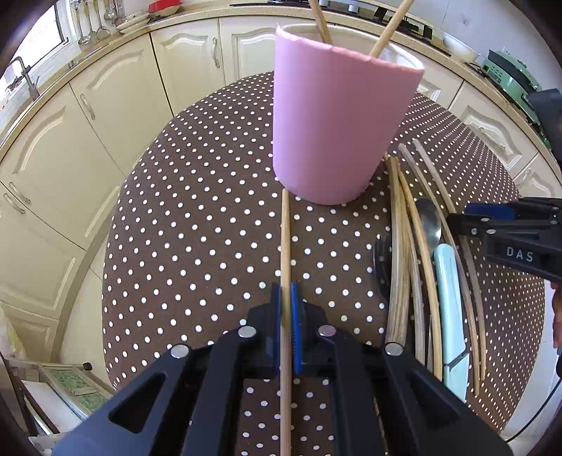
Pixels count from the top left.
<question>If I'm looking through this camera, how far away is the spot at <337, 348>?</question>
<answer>Roughly 0.069 meters from the viewpoint.</answer>
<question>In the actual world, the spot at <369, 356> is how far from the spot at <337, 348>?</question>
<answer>Best guess: 0.015 meters.</answer>
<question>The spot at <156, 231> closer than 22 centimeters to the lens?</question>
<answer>yes</answer>
